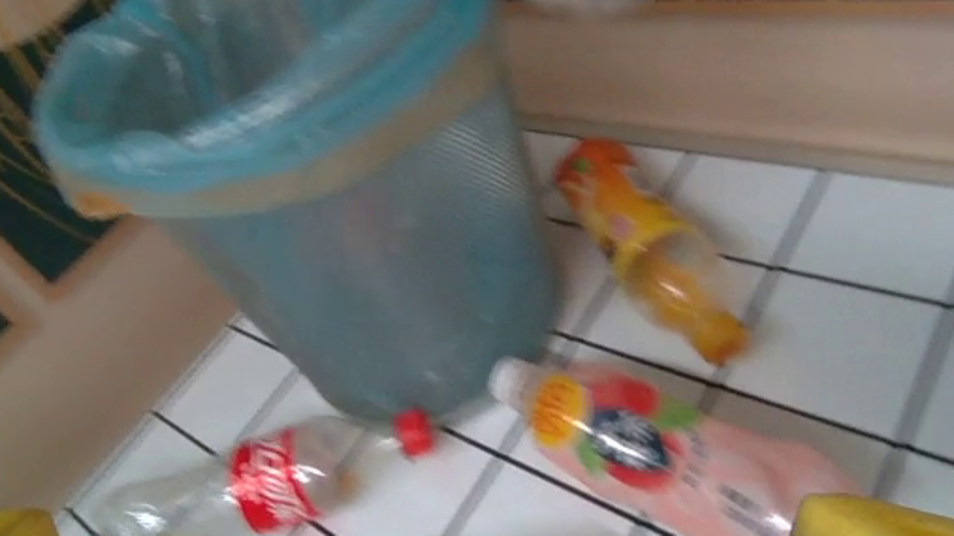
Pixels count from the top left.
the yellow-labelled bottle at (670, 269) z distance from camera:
47.3cm
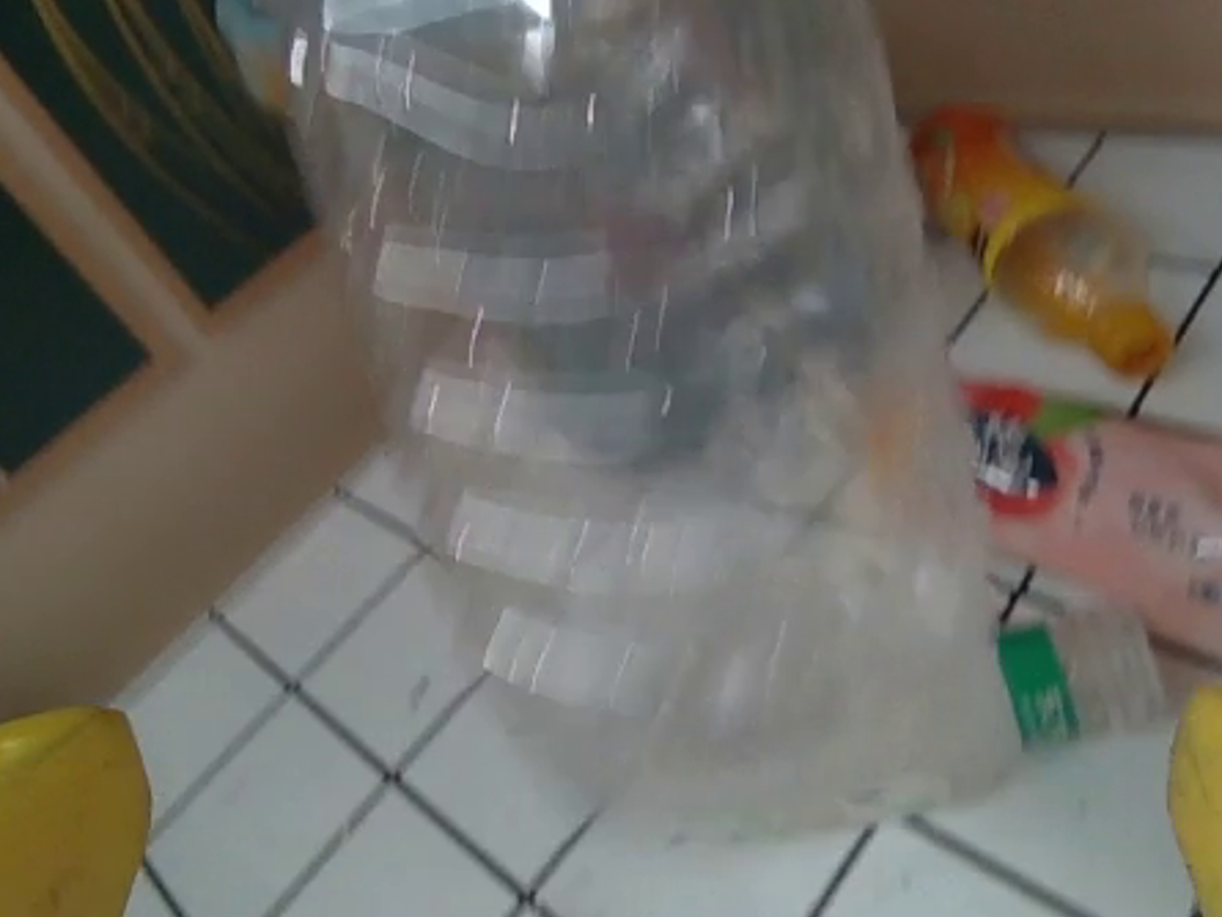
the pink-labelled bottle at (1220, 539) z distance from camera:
33.5cm
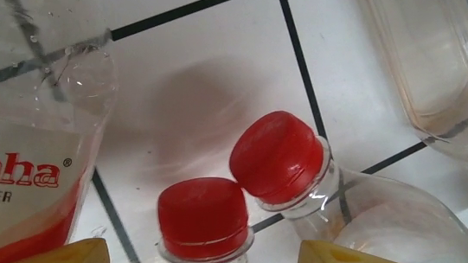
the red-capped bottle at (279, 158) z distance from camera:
10.5cm
